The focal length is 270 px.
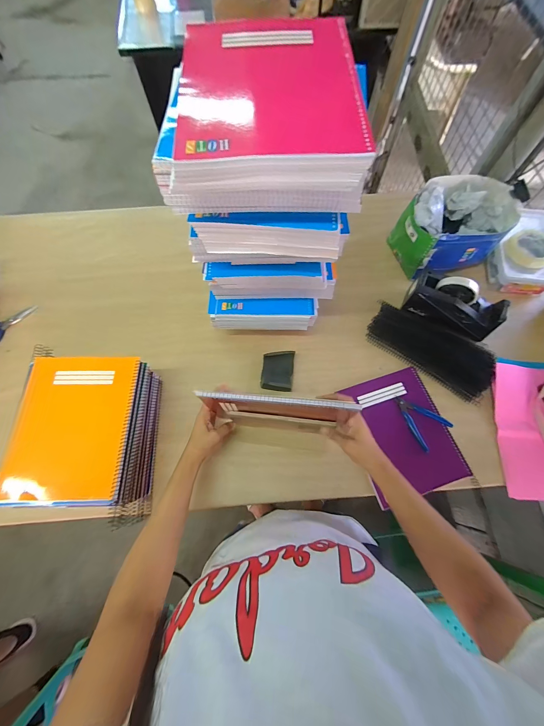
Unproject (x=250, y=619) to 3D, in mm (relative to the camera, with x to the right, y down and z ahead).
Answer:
(-16, 191, 204)

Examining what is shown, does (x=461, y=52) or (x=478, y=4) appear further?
(x=461, y=52)

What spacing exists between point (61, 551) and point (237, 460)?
174.3cm

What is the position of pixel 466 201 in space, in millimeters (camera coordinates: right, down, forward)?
(496, -410, 698)

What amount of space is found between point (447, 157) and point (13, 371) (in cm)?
175.8

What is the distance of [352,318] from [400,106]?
1.79 metres

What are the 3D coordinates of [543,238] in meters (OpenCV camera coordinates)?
(0.708, -0.326, 0.714)

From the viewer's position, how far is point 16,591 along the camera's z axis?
151.2 cm

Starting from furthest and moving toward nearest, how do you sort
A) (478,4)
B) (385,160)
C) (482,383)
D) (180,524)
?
(385,160), (478,4), (482,383), (180,524)

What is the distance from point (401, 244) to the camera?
730 millimetres

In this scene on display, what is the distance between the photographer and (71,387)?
547 millimetres

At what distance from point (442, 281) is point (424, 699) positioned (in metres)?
0.69

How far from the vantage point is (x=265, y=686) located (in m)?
0.18

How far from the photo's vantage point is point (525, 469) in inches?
22.81

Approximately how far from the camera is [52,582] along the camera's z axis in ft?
4.62

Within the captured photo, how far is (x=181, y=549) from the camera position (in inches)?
46.83

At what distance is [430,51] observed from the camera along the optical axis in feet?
4.38

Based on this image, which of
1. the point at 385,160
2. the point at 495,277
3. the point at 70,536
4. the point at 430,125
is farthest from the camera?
the point at 385,160

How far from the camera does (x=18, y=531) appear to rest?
5.159ft

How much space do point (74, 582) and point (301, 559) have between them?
6.223 ft

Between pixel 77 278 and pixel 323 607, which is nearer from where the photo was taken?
pixel 323 607

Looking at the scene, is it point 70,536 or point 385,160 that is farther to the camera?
point 385,160

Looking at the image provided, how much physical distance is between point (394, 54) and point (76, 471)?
7.955ft
